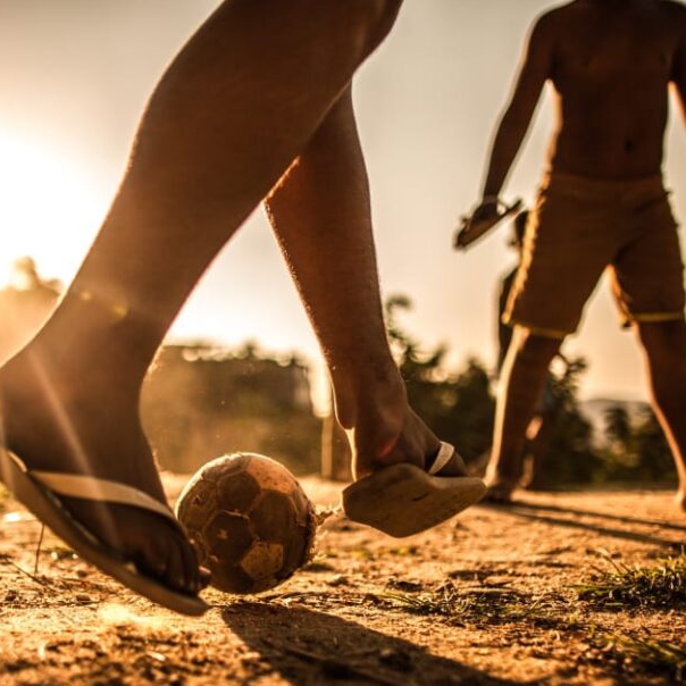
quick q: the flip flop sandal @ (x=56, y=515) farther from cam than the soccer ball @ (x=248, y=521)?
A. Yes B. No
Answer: B
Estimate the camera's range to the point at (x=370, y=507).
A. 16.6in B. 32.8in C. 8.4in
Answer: B
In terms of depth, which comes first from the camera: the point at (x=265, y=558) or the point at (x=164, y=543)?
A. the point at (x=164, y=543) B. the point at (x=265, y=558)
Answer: A
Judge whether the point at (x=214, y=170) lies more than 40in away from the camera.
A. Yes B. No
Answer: B
